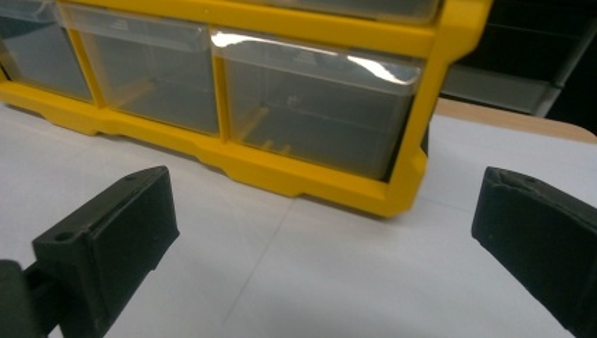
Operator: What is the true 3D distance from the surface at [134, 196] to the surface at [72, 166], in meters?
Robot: 0.221 m.
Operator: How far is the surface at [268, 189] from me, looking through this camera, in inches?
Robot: 8.7 in.
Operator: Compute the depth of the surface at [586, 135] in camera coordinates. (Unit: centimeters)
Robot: 34.9 cm.
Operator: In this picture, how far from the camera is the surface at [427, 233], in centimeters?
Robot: 20.1 cm.
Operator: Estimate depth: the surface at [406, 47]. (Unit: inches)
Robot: 5.5 in.
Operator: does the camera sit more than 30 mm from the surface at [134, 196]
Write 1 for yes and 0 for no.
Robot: 1
